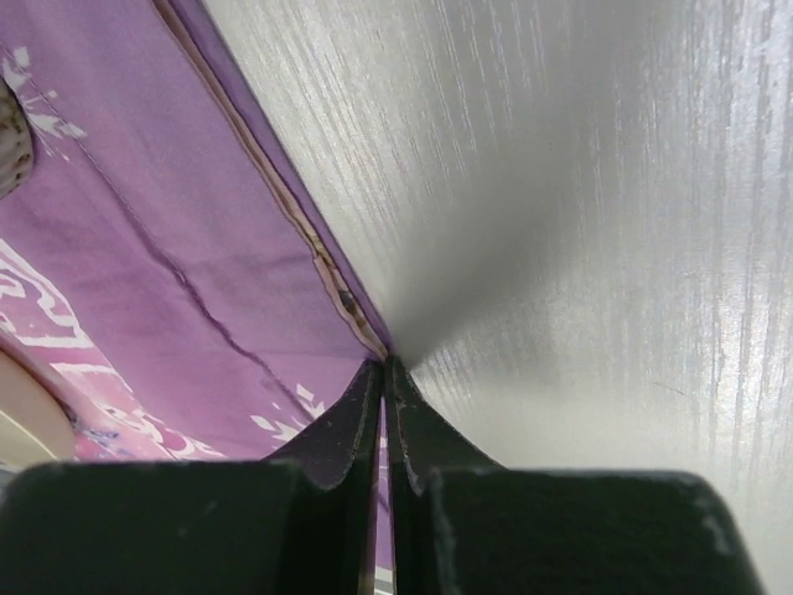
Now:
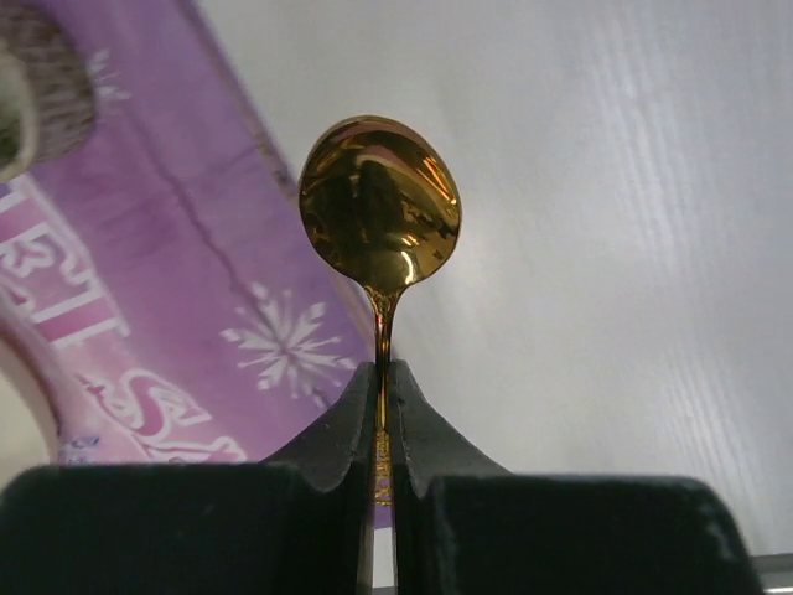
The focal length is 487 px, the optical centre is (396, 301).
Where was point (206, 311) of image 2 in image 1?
[229, 395]
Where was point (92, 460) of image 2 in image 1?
[113, 448]
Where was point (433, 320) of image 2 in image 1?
hidden
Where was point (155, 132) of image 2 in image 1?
[136, 194]
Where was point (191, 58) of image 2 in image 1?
[186, 98]
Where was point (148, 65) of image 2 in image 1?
[107, 92]
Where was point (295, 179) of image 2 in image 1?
[367, 305]
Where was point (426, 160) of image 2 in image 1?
moved
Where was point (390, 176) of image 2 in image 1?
moved
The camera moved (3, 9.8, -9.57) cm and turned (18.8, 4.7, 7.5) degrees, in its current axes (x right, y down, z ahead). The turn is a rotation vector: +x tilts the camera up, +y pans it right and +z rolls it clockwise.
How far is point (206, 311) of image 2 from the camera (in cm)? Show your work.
Match in image 1: (229, 395)
Lens distortion: small
Without the rotation = (229, 395) rotated by (-18.8, -4.7, -7.5) degrees = (183, 615)
Shift in y = 615 - 311 = 304 px
Pixels from centre = 615 - 301 = 314 px
Depth = (focal length * move down - pixels from centre * move ahead) / shift = (487 * 9.8 - 314 * (-9.57)) / 304 = (4772.6 - (-3004.98)) / 304 = 7777.58 / 304 = 25.6 cm
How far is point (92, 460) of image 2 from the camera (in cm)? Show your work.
Match in image 1: (113, 448)
Lens distortion: small
Without the rotation = (113, 448) rotated by (-18.8, -4.7, -7.5) degrees = (32, 718)
Shift in y = 718 - 460 = 258 px
Pixels from centre = 718 - 301 = 417 px
Depth = (focal length * move down - pixels from centre * move ahead) / shift = (487 * 9.8 - 417 * (-9.57)) / 258 = (4772.6 - (-3990.69)) / 258 = 8763.29 / 258 = 34.0 cm
